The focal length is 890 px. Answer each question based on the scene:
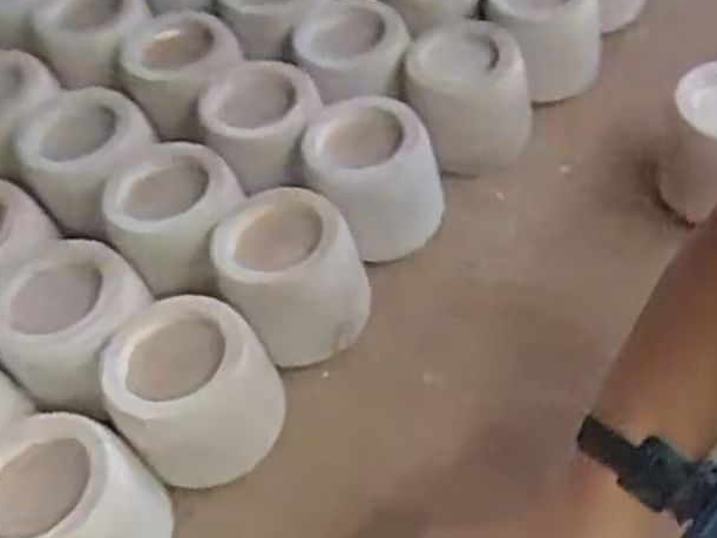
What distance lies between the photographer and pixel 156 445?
2.449ft

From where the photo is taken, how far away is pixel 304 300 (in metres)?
0.794

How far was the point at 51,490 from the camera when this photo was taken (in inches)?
29.82

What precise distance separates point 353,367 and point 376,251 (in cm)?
12.2

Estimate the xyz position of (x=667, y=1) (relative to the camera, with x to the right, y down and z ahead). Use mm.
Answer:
(369, -320, 1019)

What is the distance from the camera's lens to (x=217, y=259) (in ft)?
2.601

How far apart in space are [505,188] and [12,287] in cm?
47.0

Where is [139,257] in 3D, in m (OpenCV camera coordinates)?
(-0.196, -0.011, 0.845)

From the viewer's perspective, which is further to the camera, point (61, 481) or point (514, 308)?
point (514, 308)

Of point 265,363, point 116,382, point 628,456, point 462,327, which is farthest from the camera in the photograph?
point 462,327

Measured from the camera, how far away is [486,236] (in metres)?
0.911

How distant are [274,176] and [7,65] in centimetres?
34.8

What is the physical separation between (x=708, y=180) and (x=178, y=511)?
660 mm

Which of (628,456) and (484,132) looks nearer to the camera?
(628,456)

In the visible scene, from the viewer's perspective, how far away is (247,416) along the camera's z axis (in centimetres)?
76.5

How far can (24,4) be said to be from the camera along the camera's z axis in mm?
1034

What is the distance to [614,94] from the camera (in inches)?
40.42

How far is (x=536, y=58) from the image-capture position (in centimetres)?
96.2

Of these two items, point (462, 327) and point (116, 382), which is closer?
point (116, 382)

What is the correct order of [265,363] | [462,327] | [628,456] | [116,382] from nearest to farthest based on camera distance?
[628,456] → [116,382] → [265,363] → [462,327]

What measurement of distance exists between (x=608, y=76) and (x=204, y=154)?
0.485m

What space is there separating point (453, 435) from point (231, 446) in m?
0.216

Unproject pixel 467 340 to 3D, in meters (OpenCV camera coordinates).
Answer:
(0.108, 0.070, 0.879)
